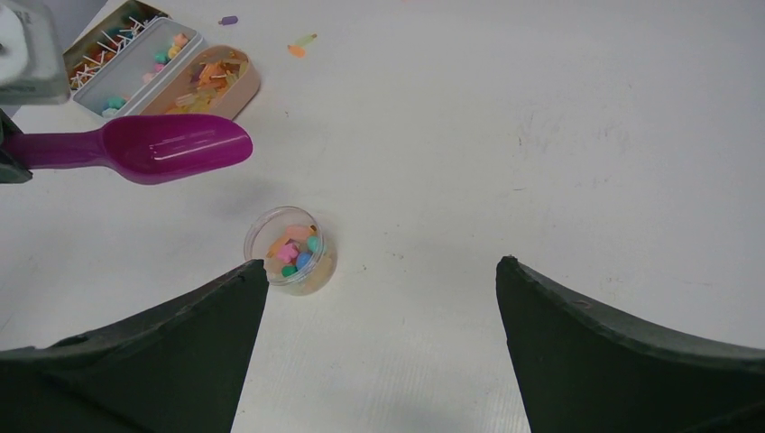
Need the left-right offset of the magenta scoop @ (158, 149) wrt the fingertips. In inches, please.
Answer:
Left 7.5 inches.
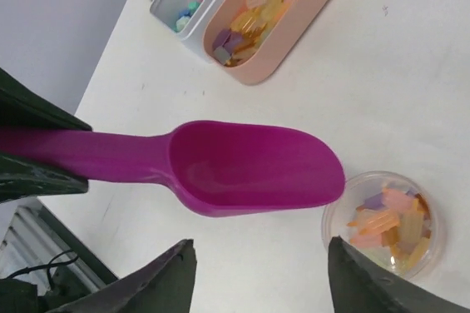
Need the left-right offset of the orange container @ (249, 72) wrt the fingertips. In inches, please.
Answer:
Left 0.6 inches.
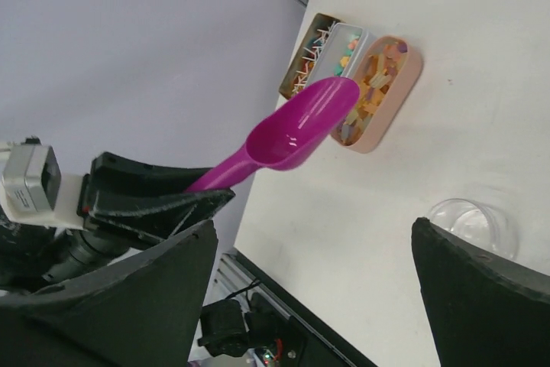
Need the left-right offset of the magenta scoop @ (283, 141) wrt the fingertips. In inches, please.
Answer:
Left 1.1 inches.
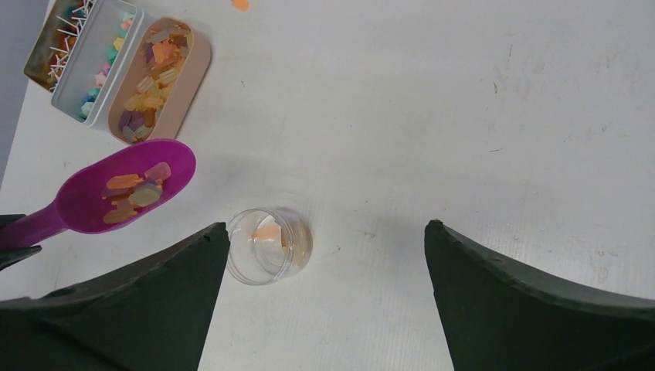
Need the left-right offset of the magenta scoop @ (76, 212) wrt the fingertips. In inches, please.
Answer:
Left 8.5 inches.
